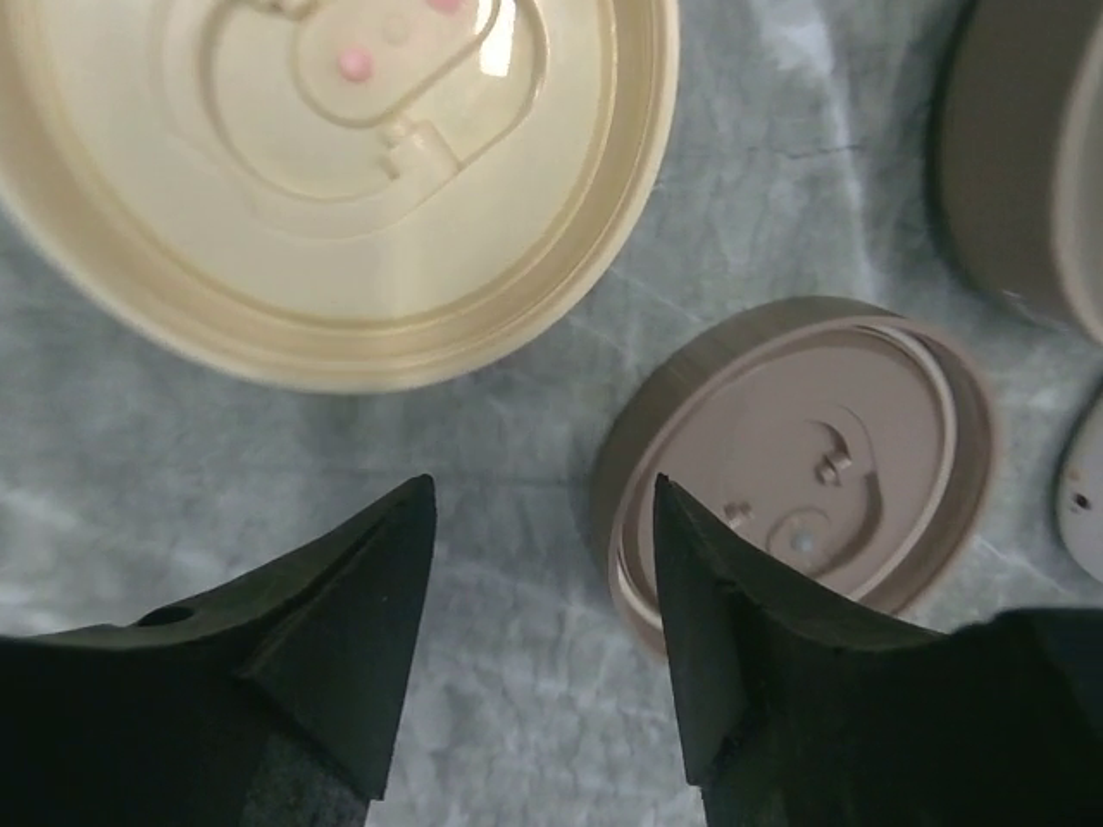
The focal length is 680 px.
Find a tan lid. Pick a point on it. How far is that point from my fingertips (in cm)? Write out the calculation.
Where the fingertips would meet: pixel (539, 494), depth ≈ 14.9 cm
Tan lid: pixel (829, 426), depth ≈ 18.6 cm
Ahead = object depth - fingertip depth = 18.6 - 14.9 = 3.7 cm
Right of the fingertips ≈ 7.8 cm
Down from the fingertips ≈ -1.4 cm
Distance = √(ahead² + right² + down²) = √(3.7² + 7.8² + (-1.4)²) = 8.7 cm
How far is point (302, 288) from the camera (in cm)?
13.2
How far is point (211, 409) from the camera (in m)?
0.148
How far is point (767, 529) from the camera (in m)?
0.198
